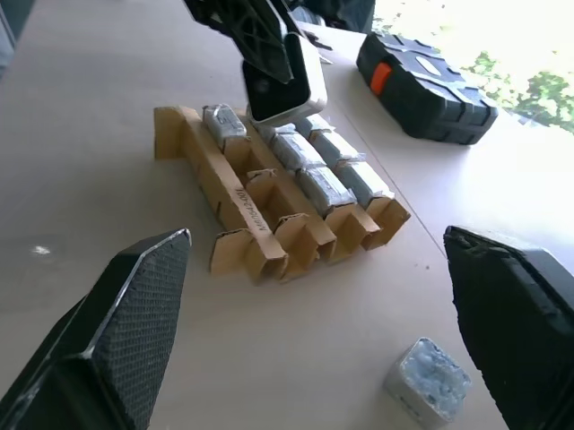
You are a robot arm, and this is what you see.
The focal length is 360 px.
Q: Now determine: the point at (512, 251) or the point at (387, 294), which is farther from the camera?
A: The point at (387, 294).
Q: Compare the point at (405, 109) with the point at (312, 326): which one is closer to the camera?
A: The point at (312, 326).
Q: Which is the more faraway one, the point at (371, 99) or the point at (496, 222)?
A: The point at (371, 99).
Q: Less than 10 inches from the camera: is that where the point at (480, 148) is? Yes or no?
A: No.
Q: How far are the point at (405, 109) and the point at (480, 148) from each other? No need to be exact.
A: 5 inches.
